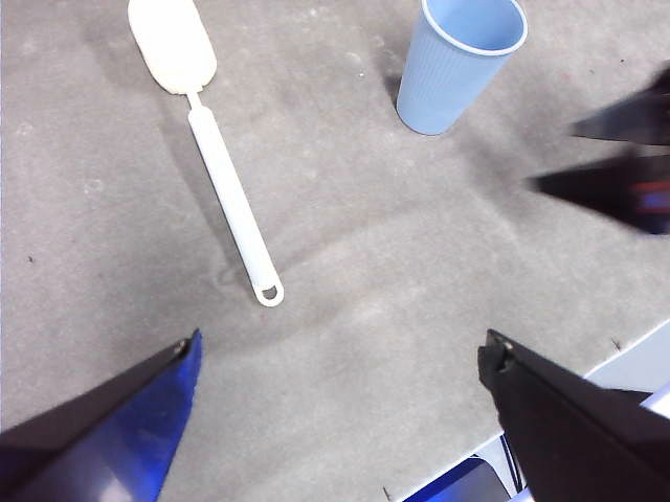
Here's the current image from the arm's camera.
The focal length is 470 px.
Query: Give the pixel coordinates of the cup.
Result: 461,65
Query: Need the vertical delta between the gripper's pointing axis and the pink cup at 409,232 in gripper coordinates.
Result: I don't see the pink cup anywhere in the frame.
